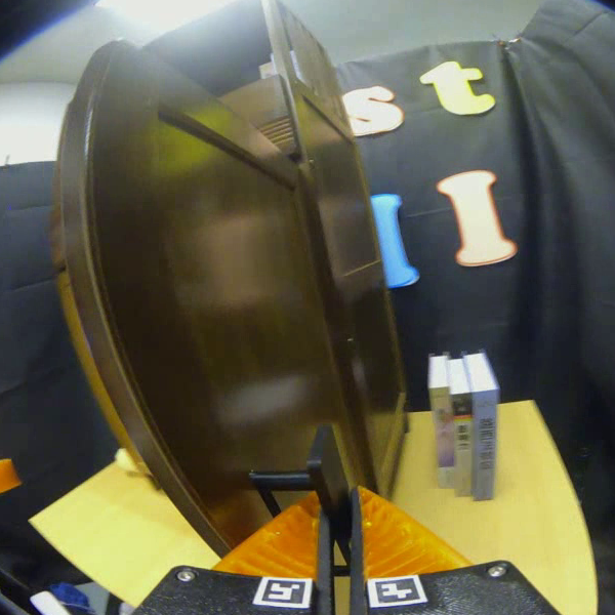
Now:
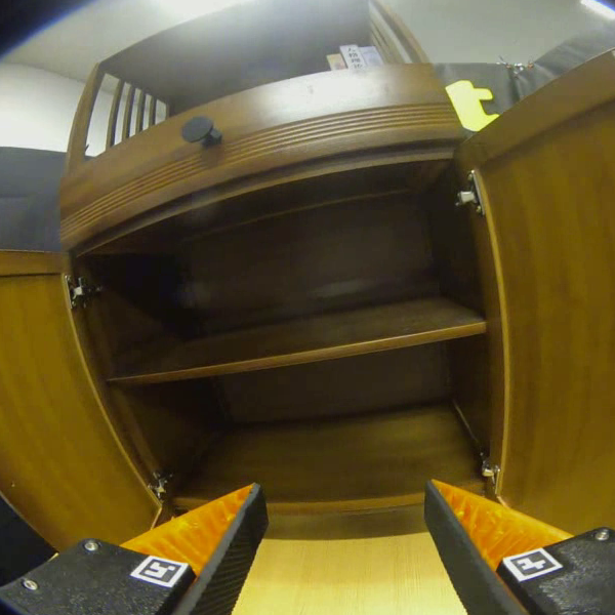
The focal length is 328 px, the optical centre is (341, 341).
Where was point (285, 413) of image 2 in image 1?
hidden
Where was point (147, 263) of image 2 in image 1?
hidden
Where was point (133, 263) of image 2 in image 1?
hidden
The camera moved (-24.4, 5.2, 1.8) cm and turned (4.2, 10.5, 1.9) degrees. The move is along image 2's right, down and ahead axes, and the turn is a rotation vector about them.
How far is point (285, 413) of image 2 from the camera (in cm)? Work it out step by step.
In image 1: hidden, so can't triangulate
Estimated depth ≈ 79.0 cm
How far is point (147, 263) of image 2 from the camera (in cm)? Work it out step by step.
In image 1: hidden, so can't triangulate
Estimated depth ≈ 54.6 cm
